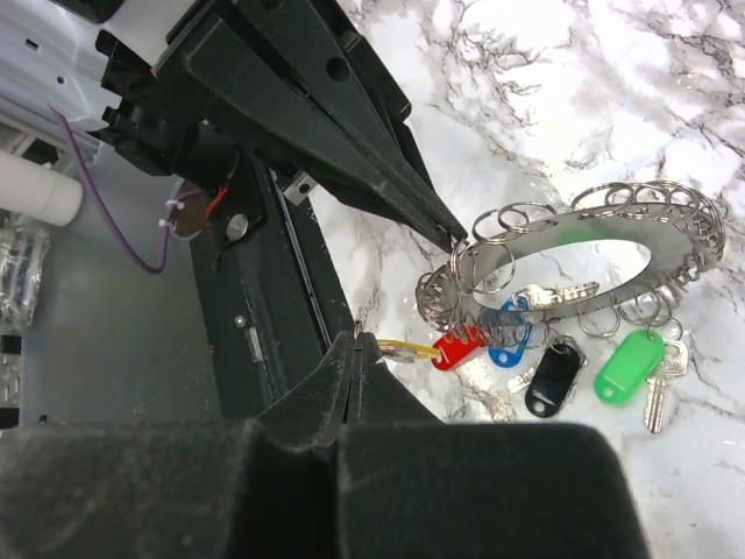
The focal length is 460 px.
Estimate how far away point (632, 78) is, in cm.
30.8
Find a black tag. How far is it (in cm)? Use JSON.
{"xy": [557, 369], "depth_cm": 28.0}
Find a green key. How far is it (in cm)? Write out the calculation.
Position in the image: (640, 352)
Opposite edges: (601, 400), (655, 334)
Apparent size = sqrt((655 - 601)^2 + (400 - 334)^2) = 85 px
True size ≈ 4.8 cm
Depth = focal length * true size / apparent size = 460 * 4.8 / 85 = 26.0 cm
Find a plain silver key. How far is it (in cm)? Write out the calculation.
Position in the image: (673, 366)
Opposite edges: (646, 427), (680, 343)
Apparent size = sqrt((680 - 646)^2 + (427 - 343)^2) = 91 px
True size ≈ 5.1 cm
Depth = focal length * true size / apparent size = 460 * 5.1 / 91 = 25.8 cm
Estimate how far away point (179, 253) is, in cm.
52.9
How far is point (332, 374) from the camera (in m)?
0.10
